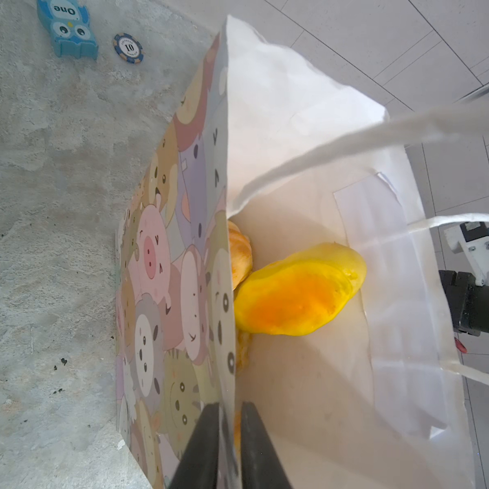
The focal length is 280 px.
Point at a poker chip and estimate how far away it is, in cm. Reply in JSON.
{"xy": [127, 46], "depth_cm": 37.3}
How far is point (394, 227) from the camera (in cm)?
19.1
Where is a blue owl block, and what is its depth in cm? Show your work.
Location: (62, 16)
Edge pixels: (50, 34), (89, 23)
Apparent size = sqrt((89 - 50)**2 + (34 - 23)**2) = 41 px
Real size ~ 4.8 cm
Distance from the camera = focal length * real size / apparent size = 280 * 4.8 / 41 = 32.8 cm
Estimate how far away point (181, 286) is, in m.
0.15
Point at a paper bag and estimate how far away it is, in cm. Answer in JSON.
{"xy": [355, 398], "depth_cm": 19.8}
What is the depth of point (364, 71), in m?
0.61
